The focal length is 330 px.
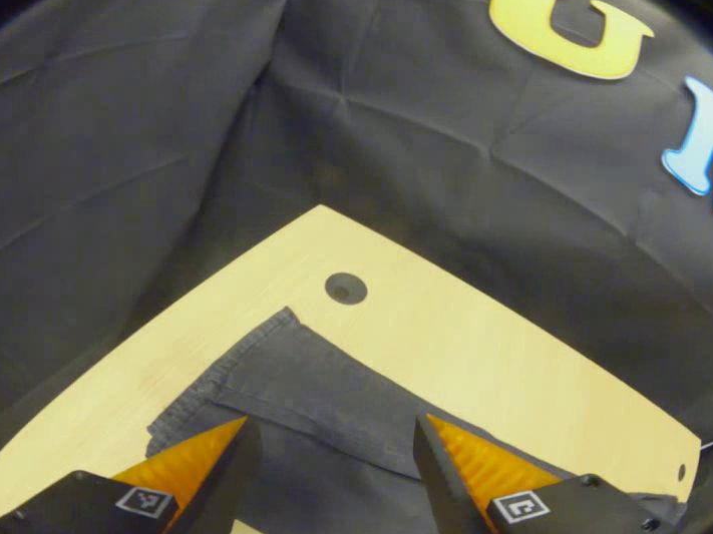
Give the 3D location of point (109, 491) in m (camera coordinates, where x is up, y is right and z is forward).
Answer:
(-0.073, -0.071, 0.049)

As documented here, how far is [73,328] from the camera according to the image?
0.420m

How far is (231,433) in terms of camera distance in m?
0.115

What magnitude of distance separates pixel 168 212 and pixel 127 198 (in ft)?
0.289

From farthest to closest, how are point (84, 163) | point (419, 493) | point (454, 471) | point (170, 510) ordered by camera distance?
point (84, 163) > point (419, 493) > point (454, 471) > point (170, 510)

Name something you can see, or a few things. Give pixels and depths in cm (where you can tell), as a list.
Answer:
- black booth wall (112, 156): 42.9 cm
- light wooden table (454, 338)

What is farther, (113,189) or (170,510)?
(113,189)

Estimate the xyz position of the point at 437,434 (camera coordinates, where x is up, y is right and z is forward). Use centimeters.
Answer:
(-7.9, 3.6, 11.6)

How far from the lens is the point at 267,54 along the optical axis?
0.536 metres

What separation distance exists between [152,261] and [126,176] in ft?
0.628

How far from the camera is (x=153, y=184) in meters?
0.485

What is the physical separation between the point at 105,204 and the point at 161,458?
558 millimetres

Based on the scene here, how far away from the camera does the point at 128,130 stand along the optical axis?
0.435 m

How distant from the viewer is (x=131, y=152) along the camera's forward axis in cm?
44.9

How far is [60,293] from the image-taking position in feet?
1.312

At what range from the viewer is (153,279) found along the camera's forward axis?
51.0cm

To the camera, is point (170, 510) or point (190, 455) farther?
point (190, 455)

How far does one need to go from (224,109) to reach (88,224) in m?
0.360
